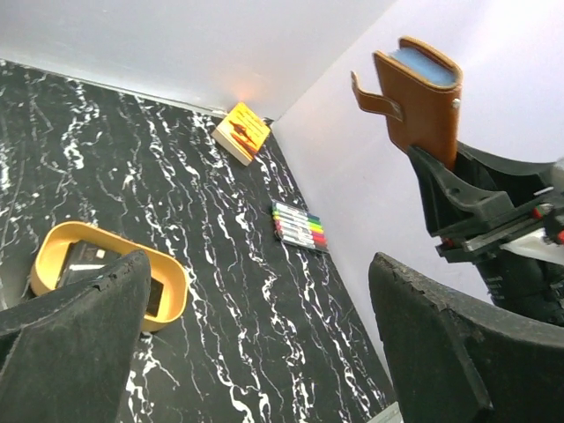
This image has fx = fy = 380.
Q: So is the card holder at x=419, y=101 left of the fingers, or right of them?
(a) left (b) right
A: (b)
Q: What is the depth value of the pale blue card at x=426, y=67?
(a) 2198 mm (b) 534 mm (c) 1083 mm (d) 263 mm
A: (d)
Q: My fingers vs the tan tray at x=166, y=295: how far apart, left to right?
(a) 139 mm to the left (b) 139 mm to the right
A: (a)
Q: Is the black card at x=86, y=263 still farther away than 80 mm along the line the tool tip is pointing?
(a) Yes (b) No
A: (a)
